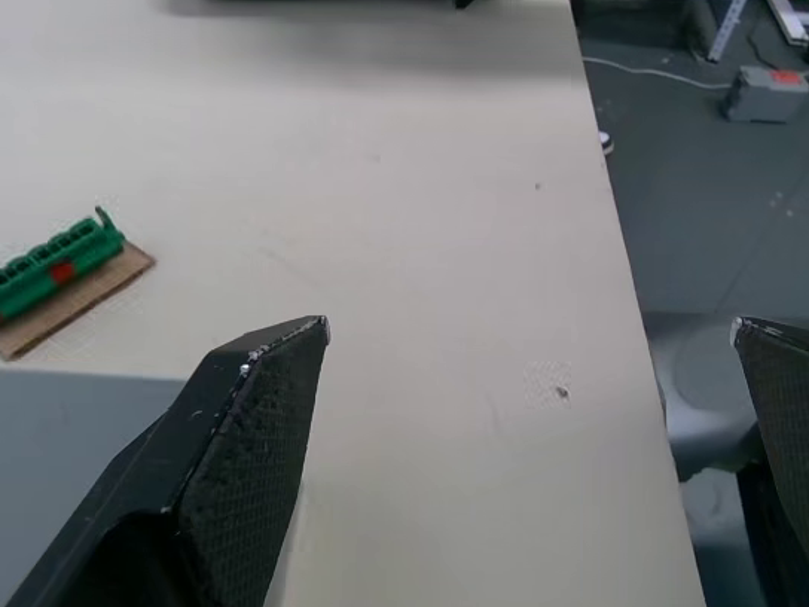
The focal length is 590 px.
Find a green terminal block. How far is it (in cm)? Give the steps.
Position in the image: (81, 249)
Endpoints: (42, 246), (64, 283)
Size in the image = √((64 - 42)² + (283 - 246)²) = 43 px
True size ≈ 1.3 cm
Distance = focal length · true size / size in the image = 590 · 1.3 / 43 = 17.8 cm
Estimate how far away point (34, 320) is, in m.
0.184
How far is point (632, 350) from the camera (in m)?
0.209
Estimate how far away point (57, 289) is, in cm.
18.7
